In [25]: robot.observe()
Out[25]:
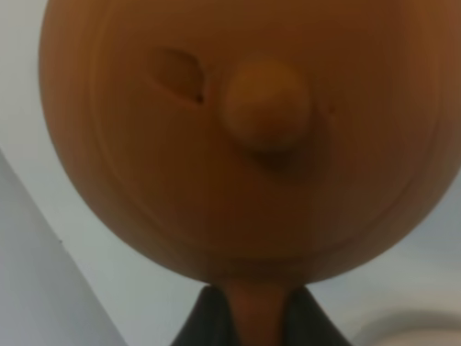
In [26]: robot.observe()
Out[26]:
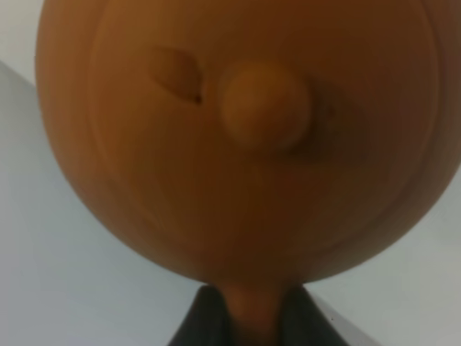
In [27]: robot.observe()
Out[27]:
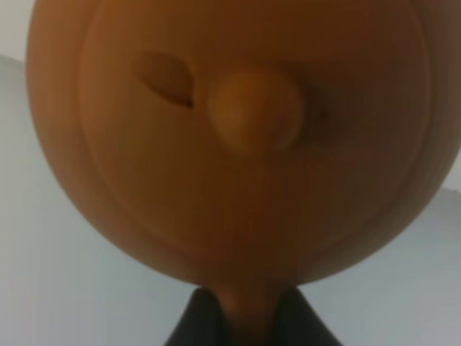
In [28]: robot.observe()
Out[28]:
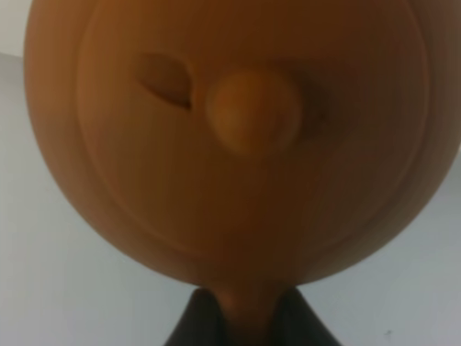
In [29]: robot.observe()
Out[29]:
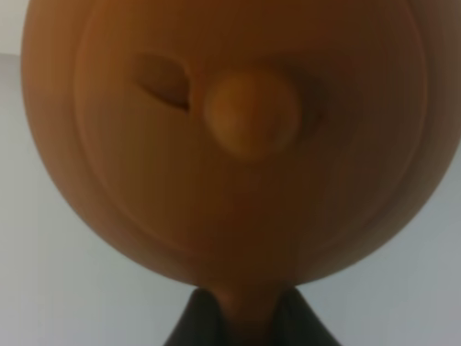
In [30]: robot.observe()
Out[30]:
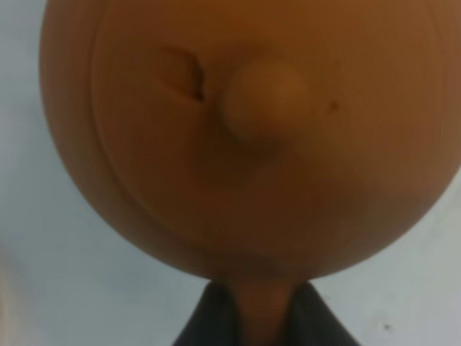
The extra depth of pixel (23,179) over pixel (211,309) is 0.107 m.
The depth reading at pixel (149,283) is 0.227 m.
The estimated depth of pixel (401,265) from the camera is 0.215 m.
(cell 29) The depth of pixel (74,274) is 0.321 m.
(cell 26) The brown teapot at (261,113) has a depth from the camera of 0.086 m.
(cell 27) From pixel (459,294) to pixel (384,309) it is 0.047 m.
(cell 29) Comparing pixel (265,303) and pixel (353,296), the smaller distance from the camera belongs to pixel (265,303).
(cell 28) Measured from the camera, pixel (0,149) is 0.311 m away.
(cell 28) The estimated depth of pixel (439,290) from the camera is 0.305 m.
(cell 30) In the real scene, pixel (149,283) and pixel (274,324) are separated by 0.132 m, point to point.
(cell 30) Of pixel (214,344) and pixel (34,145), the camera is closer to pixel (214,344).
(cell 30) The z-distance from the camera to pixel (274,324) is 0.102 m.
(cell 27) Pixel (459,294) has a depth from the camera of 0.323 m.
